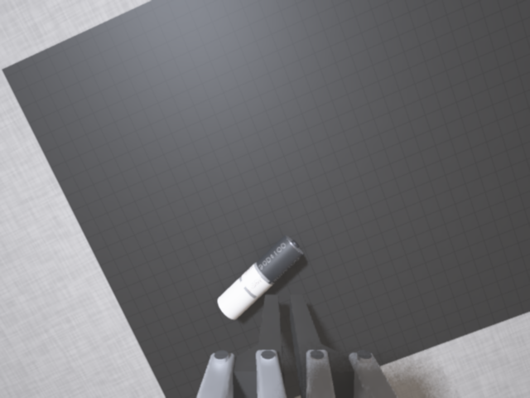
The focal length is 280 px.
[request] to point at the battery @ (260,277) how must the gripper move in left right and up down
[reply] Left: 12 mm; up: 14 mm.
[request] fingers to pixel (224,342) how far
[reply] 48 mm.
[request] How far forward until the jaws are level with pixel (275,185)?
[reply] 16 mm.
[request] Looking through the wrist camera, do I go up or down to face pixel (275,185) head-on?
[reply] Up.
